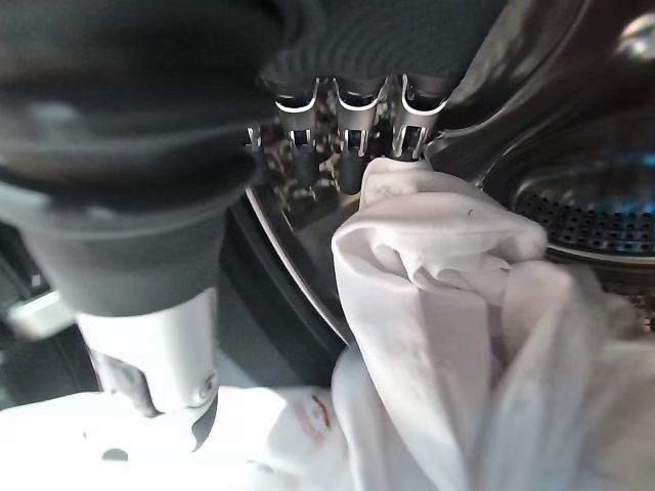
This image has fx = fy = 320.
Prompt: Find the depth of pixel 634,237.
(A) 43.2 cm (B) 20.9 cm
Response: (A) 43.2 cm

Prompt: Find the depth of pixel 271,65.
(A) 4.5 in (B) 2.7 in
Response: (B) 2.7 in

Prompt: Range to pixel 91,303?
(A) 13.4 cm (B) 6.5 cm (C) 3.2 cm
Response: (B) 6.5 cm

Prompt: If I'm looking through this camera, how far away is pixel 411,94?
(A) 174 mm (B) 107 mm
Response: (B) 107 mm

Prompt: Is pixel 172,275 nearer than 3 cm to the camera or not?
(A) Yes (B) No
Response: (B) No

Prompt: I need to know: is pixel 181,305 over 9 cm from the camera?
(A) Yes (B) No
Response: (B) No

